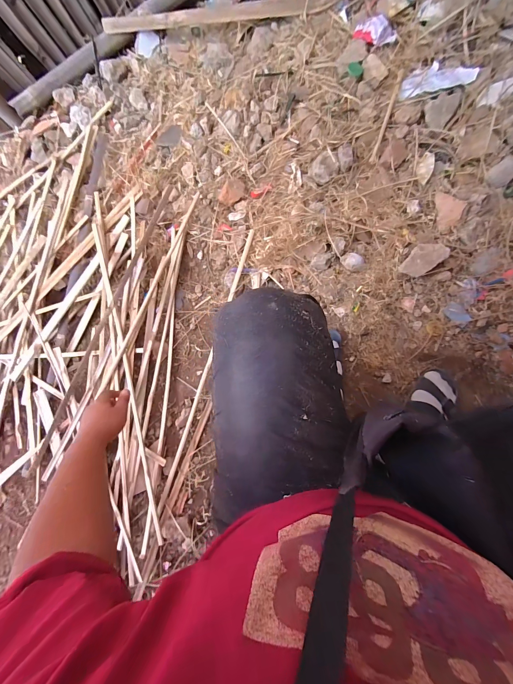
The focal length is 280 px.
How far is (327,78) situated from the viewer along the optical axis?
0.794 m

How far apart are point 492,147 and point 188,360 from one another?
3.128ft

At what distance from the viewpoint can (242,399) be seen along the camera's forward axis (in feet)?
1.197

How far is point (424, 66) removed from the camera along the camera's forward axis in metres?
0.756

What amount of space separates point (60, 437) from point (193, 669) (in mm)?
779

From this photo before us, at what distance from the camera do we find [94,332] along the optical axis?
805 millimetres

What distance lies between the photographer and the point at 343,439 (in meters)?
0.385

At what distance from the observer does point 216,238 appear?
814 mm

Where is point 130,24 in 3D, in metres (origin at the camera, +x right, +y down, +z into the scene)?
(-0.377, -0.948, 0.838)

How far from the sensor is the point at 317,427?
0.369 metres

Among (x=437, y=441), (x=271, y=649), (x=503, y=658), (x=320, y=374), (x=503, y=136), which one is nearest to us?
(x=271, y=649)

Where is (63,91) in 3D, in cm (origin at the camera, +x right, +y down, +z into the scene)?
(-59.4, -77.1, 86.3)

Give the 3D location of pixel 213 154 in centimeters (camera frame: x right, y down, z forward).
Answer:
(-12.7, -56.1, 83.9)

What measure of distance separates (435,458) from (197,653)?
27.4 centimetres

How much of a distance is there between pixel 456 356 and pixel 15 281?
126.9 centimetres

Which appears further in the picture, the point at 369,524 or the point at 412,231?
the point at 412,231

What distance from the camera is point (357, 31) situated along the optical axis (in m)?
0.767

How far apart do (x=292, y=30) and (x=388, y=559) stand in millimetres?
1246

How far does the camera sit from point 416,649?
0.653 ft

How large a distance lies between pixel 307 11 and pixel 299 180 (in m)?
0.508

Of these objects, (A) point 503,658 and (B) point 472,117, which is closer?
(A) point 503,658

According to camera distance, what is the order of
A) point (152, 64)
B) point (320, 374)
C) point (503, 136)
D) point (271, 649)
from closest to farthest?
point (271, 649), point (320, 374), point (503, 136), point (152, 64)

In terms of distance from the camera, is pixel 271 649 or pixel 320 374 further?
pixel 320 374
